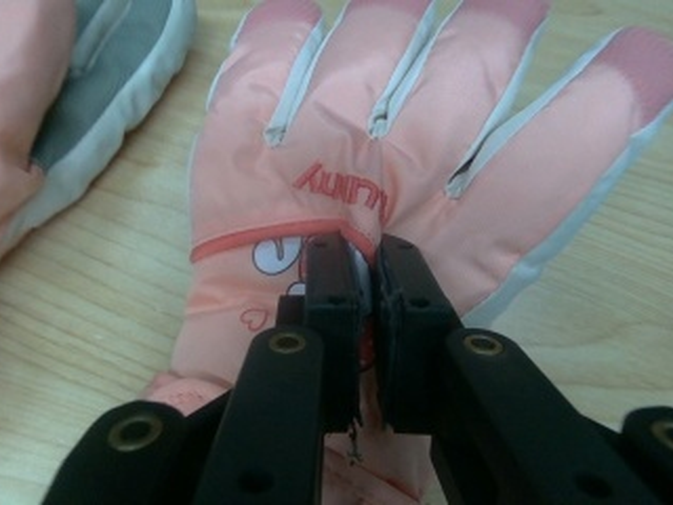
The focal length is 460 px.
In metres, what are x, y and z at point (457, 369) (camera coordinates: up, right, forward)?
(-0.017, 0.018, 0.068)

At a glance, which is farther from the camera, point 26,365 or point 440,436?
point 26,365

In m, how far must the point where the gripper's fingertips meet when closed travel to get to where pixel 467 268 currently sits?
0.030

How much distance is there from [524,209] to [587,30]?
171 mm

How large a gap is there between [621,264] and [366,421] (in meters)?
0.140

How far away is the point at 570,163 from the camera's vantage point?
108mm

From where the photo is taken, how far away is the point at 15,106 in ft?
0.418

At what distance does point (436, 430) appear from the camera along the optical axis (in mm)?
80

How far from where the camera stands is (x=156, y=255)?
6.37 inches

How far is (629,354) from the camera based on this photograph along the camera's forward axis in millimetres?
169

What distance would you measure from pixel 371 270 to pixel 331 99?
58 mm

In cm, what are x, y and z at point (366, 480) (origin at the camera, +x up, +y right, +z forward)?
(-4.7, 0.6, 9.5)

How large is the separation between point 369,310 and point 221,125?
0.271 feet

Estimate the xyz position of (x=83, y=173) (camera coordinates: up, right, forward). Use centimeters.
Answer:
(2.8, -8.9, 15.6)

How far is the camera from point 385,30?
14.9 centimetres

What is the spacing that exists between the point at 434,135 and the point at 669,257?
125 mm

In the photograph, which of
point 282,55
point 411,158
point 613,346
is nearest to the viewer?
point 411,158

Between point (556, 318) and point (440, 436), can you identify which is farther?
point (556, 318)

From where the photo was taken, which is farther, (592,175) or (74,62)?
(74,62)

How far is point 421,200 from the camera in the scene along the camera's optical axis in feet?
0.413

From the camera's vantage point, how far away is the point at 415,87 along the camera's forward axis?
0.452 ft

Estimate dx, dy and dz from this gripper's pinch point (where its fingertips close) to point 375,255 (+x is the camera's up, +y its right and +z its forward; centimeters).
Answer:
(0.6, 0.6, -0.3)

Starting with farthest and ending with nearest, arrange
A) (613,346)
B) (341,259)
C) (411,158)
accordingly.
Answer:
(613,346), (411,158), (341,259)

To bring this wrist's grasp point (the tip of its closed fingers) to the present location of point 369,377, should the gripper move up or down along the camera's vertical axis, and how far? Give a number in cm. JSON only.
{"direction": "down", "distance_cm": 2.0}

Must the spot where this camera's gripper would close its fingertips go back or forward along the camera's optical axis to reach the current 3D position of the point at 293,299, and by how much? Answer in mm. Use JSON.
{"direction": "back", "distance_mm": 19}

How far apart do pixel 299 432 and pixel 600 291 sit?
0.161 meters

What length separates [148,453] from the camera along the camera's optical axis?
0.052m
